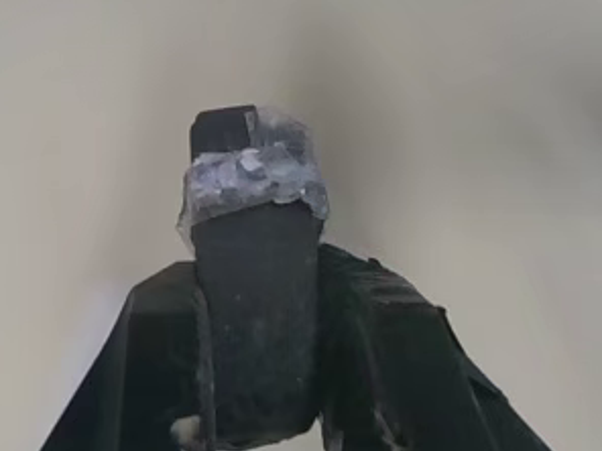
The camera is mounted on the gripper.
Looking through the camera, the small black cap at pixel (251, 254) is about 86 mm away.
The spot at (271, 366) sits 89 mm from the camera.
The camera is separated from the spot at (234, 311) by 87 mm.
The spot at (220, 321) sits 87 mm from the camera.
